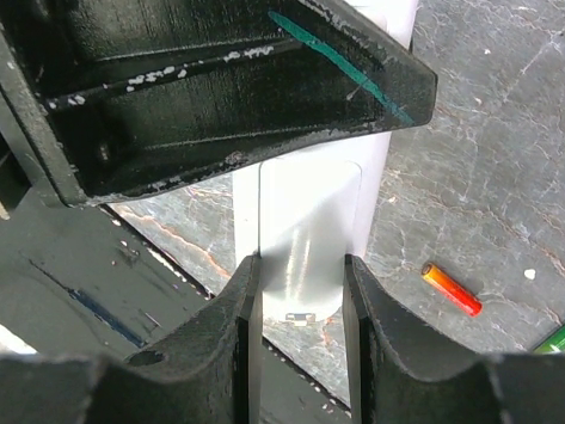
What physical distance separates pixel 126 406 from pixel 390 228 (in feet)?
0.828

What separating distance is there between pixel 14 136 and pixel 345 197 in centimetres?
8.2

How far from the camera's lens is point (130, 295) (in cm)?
31.2

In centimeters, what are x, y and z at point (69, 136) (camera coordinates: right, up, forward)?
(-4.1, 1.5, 9.2)

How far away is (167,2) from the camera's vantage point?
0.290ft

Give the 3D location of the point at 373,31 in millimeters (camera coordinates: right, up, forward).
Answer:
(19, 37, 94)

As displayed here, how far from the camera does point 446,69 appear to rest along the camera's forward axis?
0.821ft

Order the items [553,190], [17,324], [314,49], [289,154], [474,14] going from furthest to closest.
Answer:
[17,324] > [553,190] > [474,14] > [289,154] > [314,49]

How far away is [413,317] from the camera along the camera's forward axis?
0.093 metres

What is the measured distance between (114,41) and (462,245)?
0.788ft

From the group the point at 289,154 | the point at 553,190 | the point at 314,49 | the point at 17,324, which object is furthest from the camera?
the point at 17,324

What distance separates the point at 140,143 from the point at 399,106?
2.33 inches

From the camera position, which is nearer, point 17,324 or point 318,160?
point 318,160

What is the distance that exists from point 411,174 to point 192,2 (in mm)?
204

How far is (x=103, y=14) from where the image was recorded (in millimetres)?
90

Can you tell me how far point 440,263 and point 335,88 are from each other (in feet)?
0.690

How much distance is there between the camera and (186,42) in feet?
0.306

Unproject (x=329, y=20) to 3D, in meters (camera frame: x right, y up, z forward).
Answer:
(0.009, 0.037, 0.090)

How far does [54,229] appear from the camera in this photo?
0.303 m

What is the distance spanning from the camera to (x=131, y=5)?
0.089 m

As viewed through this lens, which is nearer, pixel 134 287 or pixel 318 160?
pixel 318 160

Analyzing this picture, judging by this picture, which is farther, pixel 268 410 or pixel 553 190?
pixel 268 410

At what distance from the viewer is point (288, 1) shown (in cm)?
8.8
